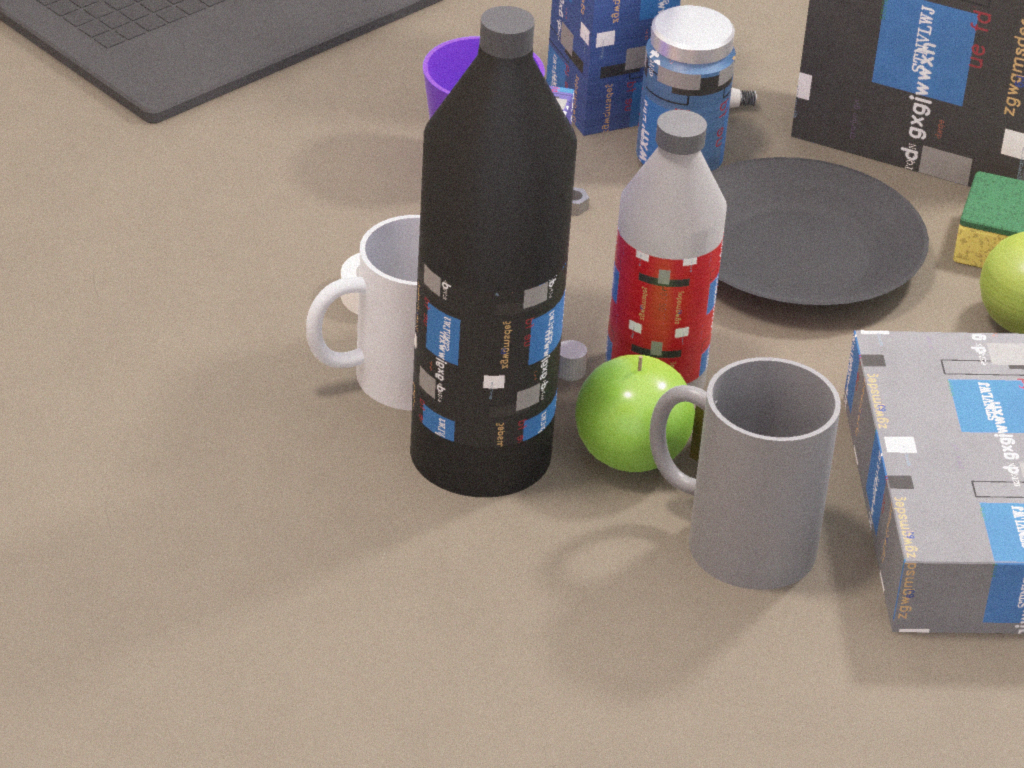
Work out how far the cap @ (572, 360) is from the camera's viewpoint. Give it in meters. About 1.9 m from the camera.
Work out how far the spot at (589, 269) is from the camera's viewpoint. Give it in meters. About 2.0 m from the camera.
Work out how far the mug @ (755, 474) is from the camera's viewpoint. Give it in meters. About 1.7 m from the camera.
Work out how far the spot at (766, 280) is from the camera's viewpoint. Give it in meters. About 2.0 m from the camera.
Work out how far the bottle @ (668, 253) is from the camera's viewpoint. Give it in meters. About 1.8 m from the camera.
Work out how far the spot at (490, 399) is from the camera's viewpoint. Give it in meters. About 1.7 m from the camera.
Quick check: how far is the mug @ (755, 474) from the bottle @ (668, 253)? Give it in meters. It's about 0.2 m.
